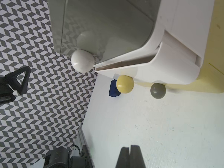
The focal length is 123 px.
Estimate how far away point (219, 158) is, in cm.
15.0
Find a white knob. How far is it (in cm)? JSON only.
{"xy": [83, 61], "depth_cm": 14.5}
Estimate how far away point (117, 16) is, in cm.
7.5
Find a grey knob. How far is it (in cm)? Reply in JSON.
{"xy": [157, 90], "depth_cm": 19.6}
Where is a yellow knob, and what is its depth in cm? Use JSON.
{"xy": [124, 83], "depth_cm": 18.3}
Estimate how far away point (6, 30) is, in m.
0.559
